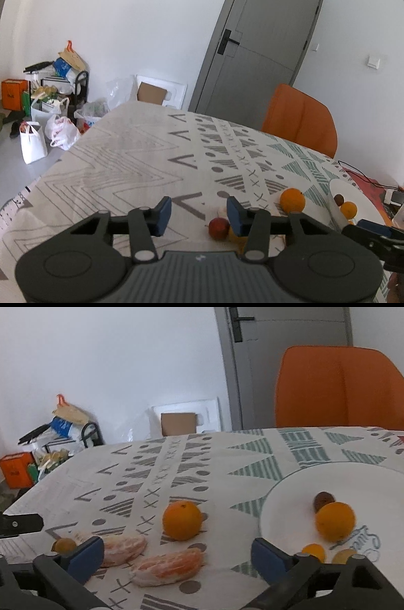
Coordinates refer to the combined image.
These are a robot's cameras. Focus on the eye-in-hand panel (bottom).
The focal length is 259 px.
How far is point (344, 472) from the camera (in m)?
0.250
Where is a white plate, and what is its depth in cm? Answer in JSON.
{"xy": [341, 474], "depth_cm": 25.1}
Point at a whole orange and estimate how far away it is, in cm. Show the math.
Position in the image: (182, 520)
Endpoints: (177, 540), (188, 500)
Apparent size = sqrt((188 - 177)^2 + (540 - 500)^2) = 41 px
Real size ≈ 4.3 cm
Depth = focal length * real size / apparent size = 259 * 4.3 / 41 = 27.2 cm
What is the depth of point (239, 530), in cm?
25.5
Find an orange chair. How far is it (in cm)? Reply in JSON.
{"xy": [345, 385], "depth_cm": 61.3}
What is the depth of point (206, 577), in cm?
21.5
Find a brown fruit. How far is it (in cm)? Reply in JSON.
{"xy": [323, 500], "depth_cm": 23.3}
